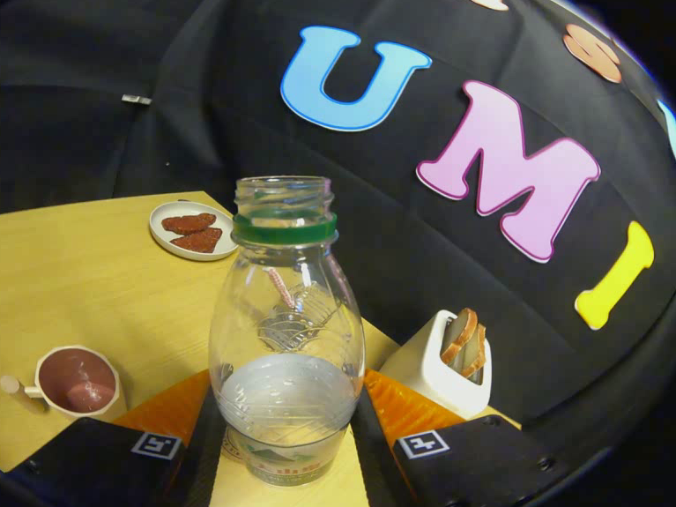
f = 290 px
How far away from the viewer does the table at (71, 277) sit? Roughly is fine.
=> ~30cm
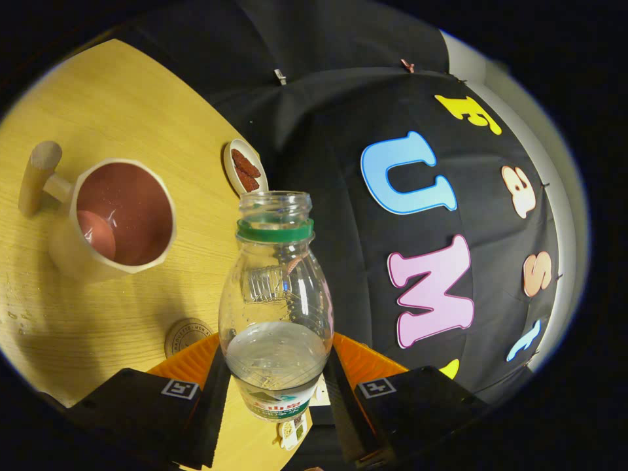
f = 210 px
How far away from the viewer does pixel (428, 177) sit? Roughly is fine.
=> ~60cm
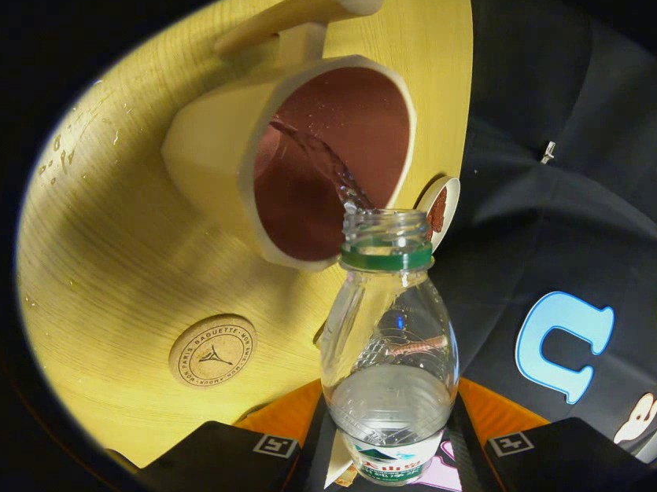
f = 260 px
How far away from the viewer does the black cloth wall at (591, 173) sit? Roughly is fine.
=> ~48cm
